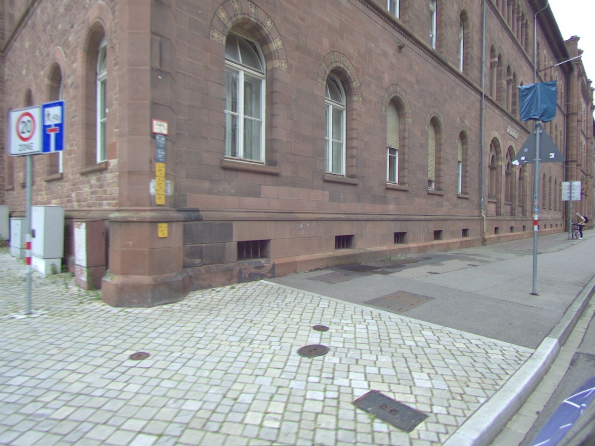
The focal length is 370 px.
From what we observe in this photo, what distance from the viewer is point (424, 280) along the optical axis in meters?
7.64

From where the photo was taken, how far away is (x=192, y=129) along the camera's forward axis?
6.28m

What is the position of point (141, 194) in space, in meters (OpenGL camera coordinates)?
(-2.27, 0.39, -5.27)

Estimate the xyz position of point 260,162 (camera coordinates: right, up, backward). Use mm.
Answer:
(-792, 1240, -7887)

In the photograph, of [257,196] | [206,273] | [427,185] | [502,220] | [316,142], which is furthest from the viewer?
[502,220]

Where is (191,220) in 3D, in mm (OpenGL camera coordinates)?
(-1795, 44, -6148)

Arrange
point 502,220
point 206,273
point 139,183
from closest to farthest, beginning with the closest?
point 139,183
point 206,273
point 502,220

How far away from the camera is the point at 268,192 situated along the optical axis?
25.1 feet

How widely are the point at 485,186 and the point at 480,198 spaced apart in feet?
3.47

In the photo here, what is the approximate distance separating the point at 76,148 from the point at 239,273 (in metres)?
4.71

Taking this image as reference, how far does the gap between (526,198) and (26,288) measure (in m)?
29.5

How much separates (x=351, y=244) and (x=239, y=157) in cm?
411

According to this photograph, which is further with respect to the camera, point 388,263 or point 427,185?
point 427,185

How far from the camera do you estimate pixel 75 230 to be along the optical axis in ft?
20.9

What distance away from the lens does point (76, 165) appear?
7.97 metres

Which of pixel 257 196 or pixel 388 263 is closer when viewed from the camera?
pixel 257 196

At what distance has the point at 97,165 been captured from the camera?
7.00 m

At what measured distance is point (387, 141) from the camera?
12.1 m

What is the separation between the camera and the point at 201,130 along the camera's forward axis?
6.39m

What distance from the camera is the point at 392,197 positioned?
38.5 ft

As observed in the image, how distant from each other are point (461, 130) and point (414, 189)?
17.7 feet

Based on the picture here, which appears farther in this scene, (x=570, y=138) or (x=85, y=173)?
(x=570, y=138)

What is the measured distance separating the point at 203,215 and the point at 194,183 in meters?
0.54
